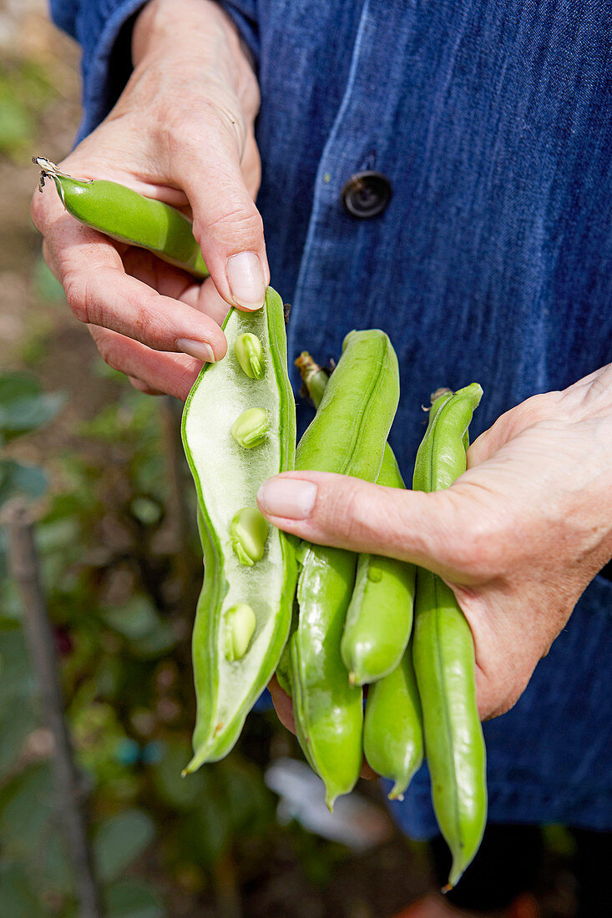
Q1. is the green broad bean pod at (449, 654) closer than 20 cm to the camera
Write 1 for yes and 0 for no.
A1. 0

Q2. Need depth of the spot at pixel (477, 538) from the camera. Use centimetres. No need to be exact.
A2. Approx. 26 cm

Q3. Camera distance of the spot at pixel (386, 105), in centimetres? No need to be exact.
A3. Approx. 36 cm

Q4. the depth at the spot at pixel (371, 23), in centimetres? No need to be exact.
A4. Approx. 35 cm

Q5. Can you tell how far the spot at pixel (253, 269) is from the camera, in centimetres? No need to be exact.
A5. Approx. 31 cm

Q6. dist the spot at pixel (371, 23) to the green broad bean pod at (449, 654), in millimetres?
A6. Approx. 244 mm

